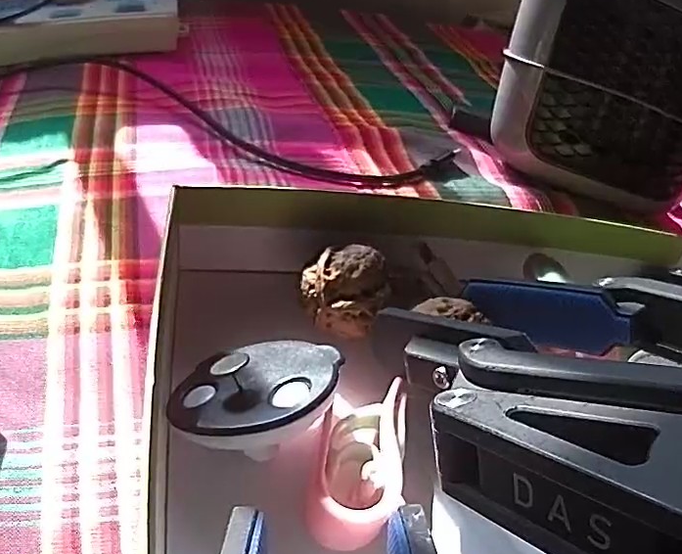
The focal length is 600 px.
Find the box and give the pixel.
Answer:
(169, 293)

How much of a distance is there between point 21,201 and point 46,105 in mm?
88

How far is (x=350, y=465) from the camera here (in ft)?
0.451

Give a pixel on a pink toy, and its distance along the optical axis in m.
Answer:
[355,479], 0.135 m

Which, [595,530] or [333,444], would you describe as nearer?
[595,530]

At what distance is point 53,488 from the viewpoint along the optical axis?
0.439ft

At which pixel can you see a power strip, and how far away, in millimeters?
(32, 23), 307 millimeters

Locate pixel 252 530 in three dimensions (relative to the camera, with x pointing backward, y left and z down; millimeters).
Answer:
(-105, 17, 47)

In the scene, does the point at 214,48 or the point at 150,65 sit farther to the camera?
the point at 214,48

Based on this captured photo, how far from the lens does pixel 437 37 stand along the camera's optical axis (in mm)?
462

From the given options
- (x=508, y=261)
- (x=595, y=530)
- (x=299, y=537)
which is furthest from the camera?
(x=508, y=261)

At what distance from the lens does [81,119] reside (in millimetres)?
267

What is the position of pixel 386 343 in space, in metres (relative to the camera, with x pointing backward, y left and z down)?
(-0.164, -0.012, 0.018)

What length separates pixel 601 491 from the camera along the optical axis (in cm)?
7.0

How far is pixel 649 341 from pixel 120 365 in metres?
0.148

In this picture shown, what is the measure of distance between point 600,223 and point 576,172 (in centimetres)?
7.7

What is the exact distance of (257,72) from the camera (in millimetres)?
339

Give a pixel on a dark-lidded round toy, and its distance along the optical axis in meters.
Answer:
(252, 391), 0.142 meters

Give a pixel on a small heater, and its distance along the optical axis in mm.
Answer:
[619, 97], 256 mm

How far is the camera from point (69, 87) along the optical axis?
11.53 inches

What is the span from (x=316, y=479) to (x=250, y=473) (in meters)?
0.020

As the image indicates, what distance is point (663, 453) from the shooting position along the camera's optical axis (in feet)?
0.234
